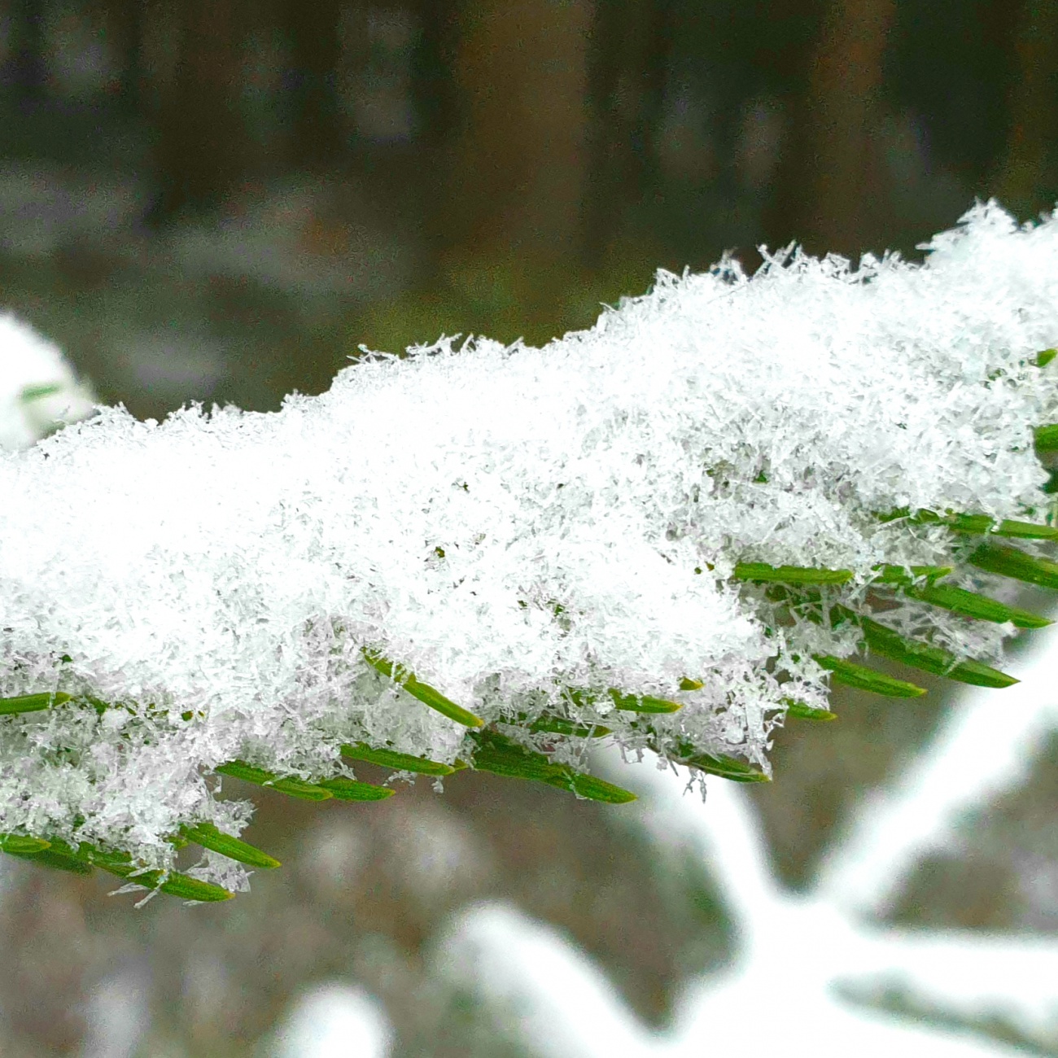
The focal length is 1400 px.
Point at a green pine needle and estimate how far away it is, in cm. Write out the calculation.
Position in the image: (929, 656)
Opposite edges: (836, 607), (1009, 686)
Apparent size = √((1009 − 836)² + (686 − 607)²) = 190 px
Physical size ≈ 1.5 cm
Depth = focal length × physical size / apparent size = 1400 × 1.5 / 190 = 11.1 cm
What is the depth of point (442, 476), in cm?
10.1
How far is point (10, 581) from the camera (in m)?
0.097
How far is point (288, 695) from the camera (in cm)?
9.8
